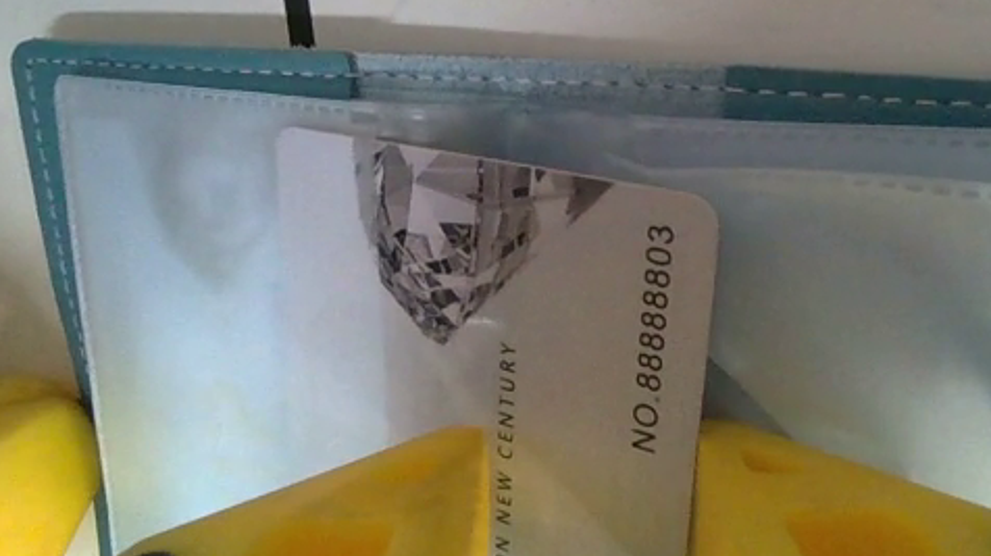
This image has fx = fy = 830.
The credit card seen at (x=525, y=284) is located 2 centimeters from the end effector's fingertips.
